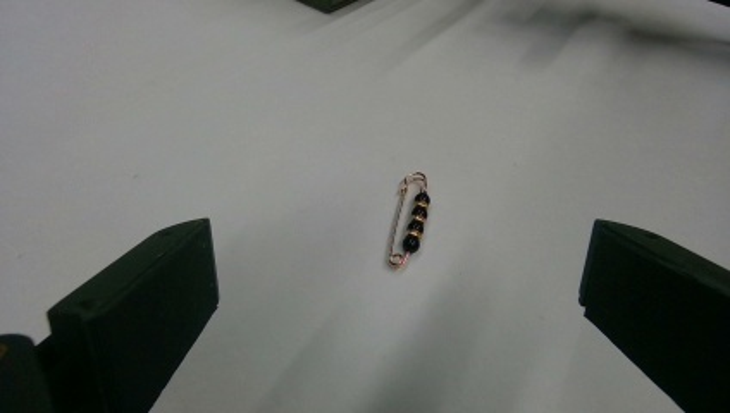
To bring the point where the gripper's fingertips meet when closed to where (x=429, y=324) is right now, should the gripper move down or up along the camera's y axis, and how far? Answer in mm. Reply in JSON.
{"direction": "down", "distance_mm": 39}

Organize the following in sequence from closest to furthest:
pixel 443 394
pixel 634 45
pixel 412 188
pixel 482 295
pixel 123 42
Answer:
pixel 443 394, pixel 482 295, pixel 412 188, pixel 123 42, pixel 634 45

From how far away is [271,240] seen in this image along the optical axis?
161 mm

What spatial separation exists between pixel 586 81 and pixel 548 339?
0.217 meters

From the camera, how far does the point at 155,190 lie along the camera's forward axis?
0.558 ft

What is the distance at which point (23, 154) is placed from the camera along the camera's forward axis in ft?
0.571

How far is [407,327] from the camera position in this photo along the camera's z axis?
144mm

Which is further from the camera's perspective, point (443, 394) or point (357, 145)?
point (357, 145)

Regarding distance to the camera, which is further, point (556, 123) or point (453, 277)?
point (556, 123)

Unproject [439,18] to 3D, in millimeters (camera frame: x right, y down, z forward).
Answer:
(63, -159, 314)

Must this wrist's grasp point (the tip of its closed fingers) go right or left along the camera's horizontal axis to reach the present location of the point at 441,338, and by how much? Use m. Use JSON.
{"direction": "right", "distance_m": 0.020}

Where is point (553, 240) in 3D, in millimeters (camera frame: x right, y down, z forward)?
(91, 16, 180)

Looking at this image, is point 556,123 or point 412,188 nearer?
point 412,188

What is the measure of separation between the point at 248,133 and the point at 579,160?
0.625ft

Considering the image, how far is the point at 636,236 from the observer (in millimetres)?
76

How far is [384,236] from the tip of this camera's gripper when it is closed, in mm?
56

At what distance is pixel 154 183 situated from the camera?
0.566 ft

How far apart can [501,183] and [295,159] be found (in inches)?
4.34

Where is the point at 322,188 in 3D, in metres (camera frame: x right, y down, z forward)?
(-0.021, -0.009, 0.183)

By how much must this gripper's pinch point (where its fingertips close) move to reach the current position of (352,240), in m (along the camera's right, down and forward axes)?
(-0.015, 0.007, 0.053)

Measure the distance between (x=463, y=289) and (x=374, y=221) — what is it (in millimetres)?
50

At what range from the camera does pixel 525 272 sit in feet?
0.546

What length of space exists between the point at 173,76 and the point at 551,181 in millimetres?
229

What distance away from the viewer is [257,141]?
0.197m

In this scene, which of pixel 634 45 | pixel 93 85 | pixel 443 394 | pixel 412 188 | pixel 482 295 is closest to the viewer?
pixel 443 394

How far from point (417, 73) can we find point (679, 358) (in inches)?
8.93

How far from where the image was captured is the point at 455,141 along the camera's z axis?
0.710 feet
